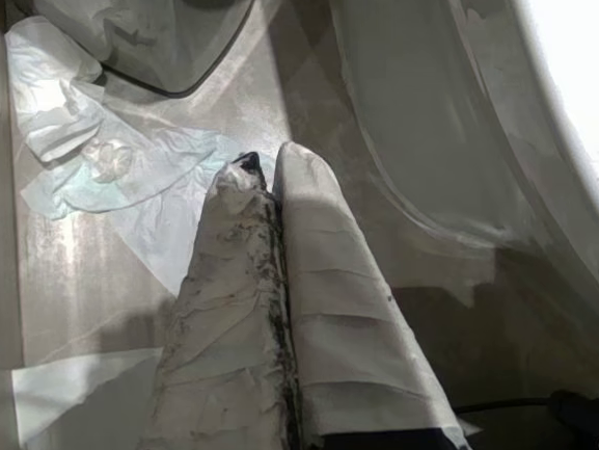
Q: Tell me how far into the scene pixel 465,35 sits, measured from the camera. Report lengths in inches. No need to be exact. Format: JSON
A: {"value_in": 12}
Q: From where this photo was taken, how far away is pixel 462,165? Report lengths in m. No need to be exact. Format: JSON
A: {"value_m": 0.66}
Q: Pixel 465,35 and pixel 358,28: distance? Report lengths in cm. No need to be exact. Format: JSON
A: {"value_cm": 42}
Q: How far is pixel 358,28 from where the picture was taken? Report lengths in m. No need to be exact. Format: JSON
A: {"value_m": 0.69}
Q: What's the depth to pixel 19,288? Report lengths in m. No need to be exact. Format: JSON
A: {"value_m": 0.62}
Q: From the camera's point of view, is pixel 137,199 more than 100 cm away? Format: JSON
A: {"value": false}
